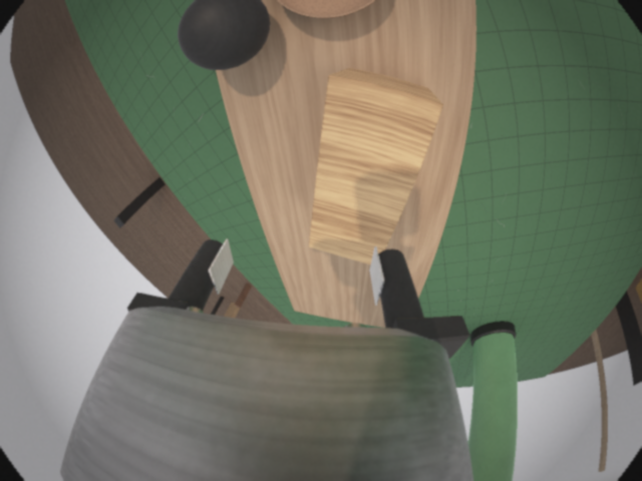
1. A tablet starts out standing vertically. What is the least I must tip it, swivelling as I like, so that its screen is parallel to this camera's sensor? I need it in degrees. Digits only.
42
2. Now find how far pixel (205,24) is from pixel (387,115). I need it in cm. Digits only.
12.2
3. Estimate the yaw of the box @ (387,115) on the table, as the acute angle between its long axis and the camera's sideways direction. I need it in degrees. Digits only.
84
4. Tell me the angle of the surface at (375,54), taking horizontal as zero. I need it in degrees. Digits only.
0
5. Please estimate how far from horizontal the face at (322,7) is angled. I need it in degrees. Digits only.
41
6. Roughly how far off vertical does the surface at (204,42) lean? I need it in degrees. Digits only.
69
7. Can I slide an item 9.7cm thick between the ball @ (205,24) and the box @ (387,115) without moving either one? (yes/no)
no
